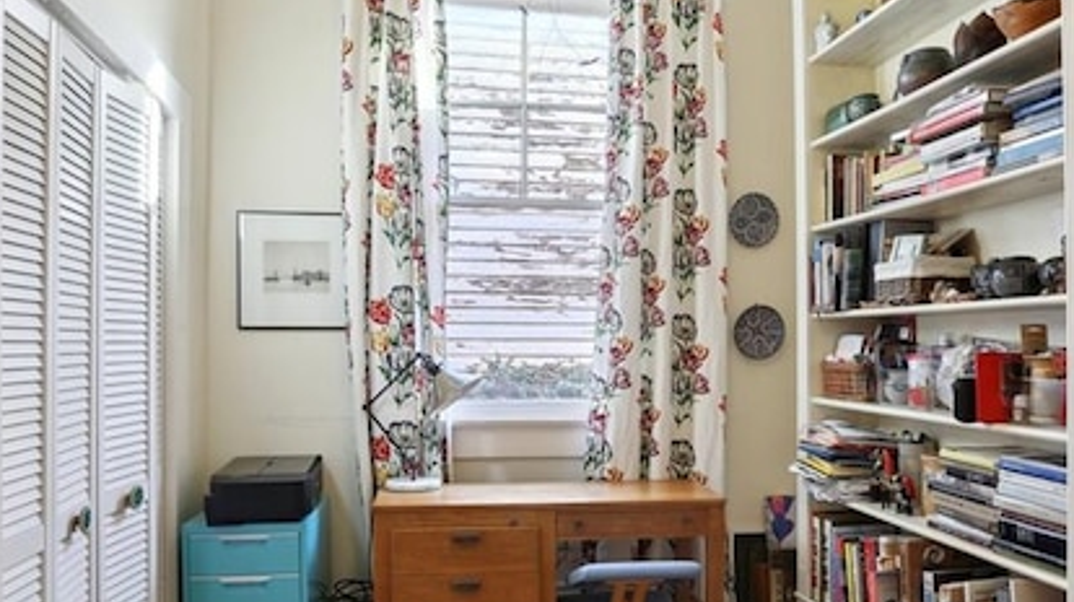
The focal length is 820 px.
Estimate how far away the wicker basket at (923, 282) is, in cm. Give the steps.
Endpoints: (872, 283), (972, 275)
Actual size: about 29.2 cm
Apparent size = sqrt((972 - 872)^2 + (283 - 275)^2) = 100 px
Distance from the camera = focal length * actual size / apparent size = 820 * 29.2 / 100 = 239.4 cm
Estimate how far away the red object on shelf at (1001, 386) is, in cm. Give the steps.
Endpoints: (998, 350), (993, 423)
Actual size: about 18.3 cm
Apparent size = sqrt((998 - 993)^2 + (423 - 350)^2) = 73 px
Distance from the camera = focal length * actual size / apparent size = 820 * 18.3 / 73 = 205.6 cm
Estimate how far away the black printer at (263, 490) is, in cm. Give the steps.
Endpoints: (205, 494), (322, 490)
Actual size: about 35.7 cm
Apparent size = sqrt((322 - 205)^2 + (494 - 490)^2) = 117 px
Distance from the camera = focal length * actual size / apparent size = 820 * 35.7 / 117 = 250.2 cm
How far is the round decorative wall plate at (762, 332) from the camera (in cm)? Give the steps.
Endpoints: (759, 303), (759, 361)
Actual size: about 23.3 cm
Apparent size = 361 - 303 = 58 px
Distance from the camera = focal length * actual size / apparent size = 820 * 23.3 / 58 = 329.4 cm
